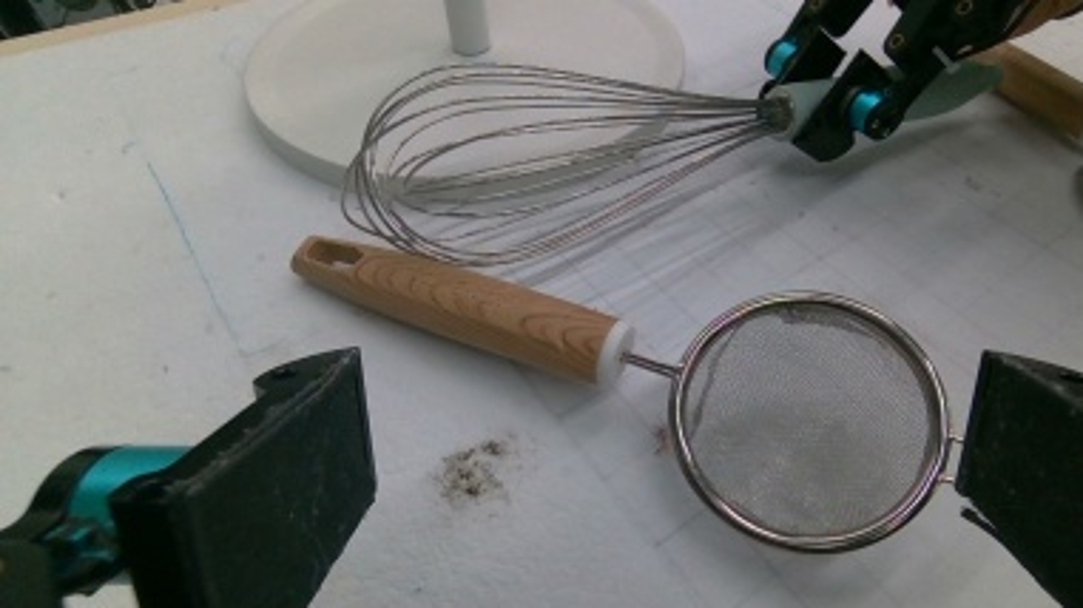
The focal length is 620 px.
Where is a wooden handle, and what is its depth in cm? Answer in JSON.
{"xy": [1053, 92], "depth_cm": 27.9}
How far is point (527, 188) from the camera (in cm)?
24.6
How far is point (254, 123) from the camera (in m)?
0.277
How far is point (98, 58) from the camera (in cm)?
30.8
